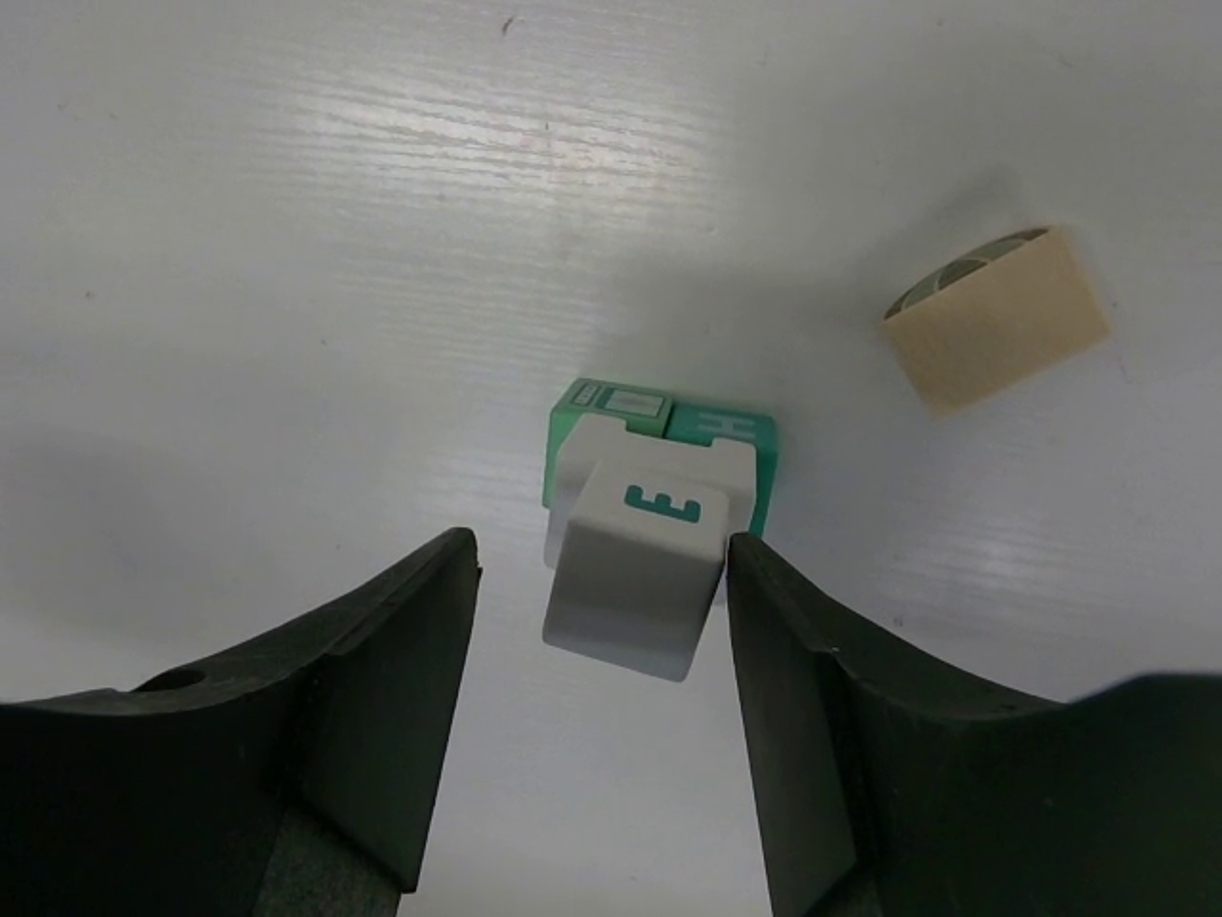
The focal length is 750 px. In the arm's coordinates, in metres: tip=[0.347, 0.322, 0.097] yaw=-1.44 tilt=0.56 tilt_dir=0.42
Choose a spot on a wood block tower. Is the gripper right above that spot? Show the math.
Wood block tower: pixel (659, 507)
Going straight down, the gripper lands at: (598, 549)
Gap right in the picture ≈ 0.011 m
Gap up in the picture ≈ 0.009 m
Picture right, in the arm's axes = (cos(yaw), sin(yaw)) = (cos(-1.44), sin(-1.44)) = (0.130, -0.991)
Picture up, in the arm's axes = (-sin(yaw), cos(yaw)) = (0.991, 0.130)
Move = gap right × picture right + gap up × picture up = 0.011 × (0.130, -0.991) + 0.009 × (0.991, 0.130) = (0.010, -0.010) m
Goal = tip + move = (0.347, 0.322) + (0.010, -0.010) = (0.357, 0.312) m
Length of the move = √(0.010² + (-0.010)²) = 0.014 m
Lined up (within 0.02 m)? 0.014 < 0.02, so yes
